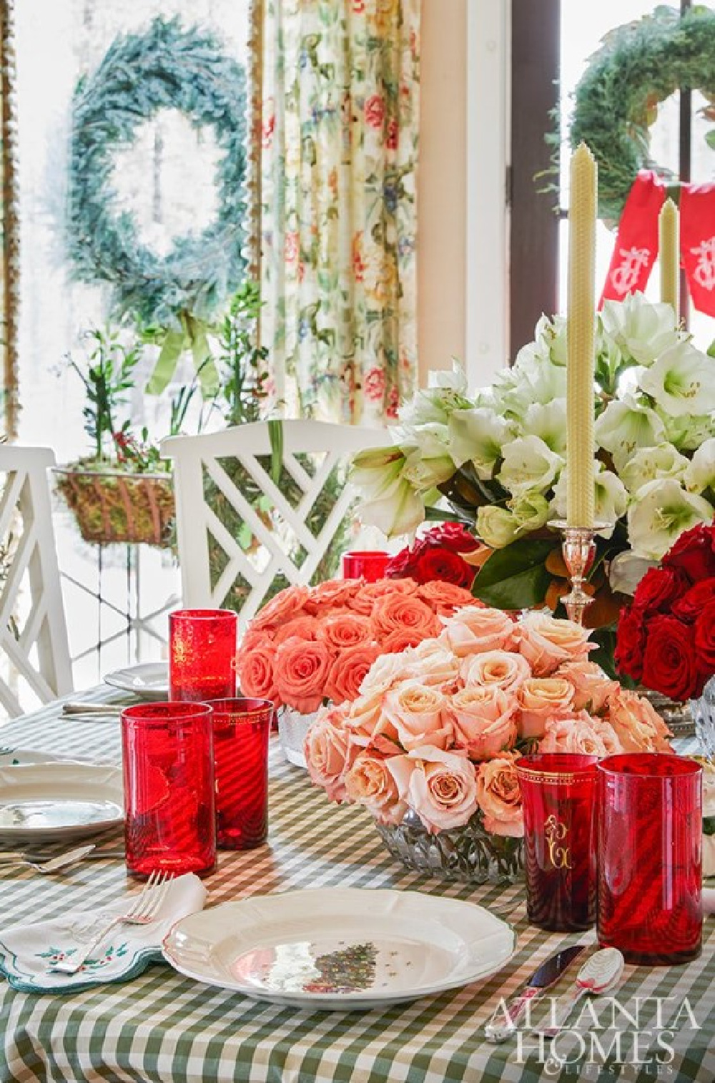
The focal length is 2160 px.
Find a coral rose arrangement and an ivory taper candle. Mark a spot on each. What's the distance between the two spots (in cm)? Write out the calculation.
Coral rose arrangement: pixel (474, 720), depth ≈ 162.5 cm
Ivory taper candle: pixel (582, 338), depth ≈ 180.7 cm
Gap across the image ≈ 32.1 cm
Depth gap = 180.7 - 162.5 = 18.2 cm
Total distance = √(gap across the image² + depth gap²) = √(32.1² + 18.2²) = 36.9 cm
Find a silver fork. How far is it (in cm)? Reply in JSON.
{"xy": [129, 918], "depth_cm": 158.9}
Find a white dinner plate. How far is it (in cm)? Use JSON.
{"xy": [341, 946], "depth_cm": 154.7}
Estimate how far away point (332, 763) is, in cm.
169.8
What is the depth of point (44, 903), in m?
1.658
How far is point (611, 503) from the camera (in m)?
1.980
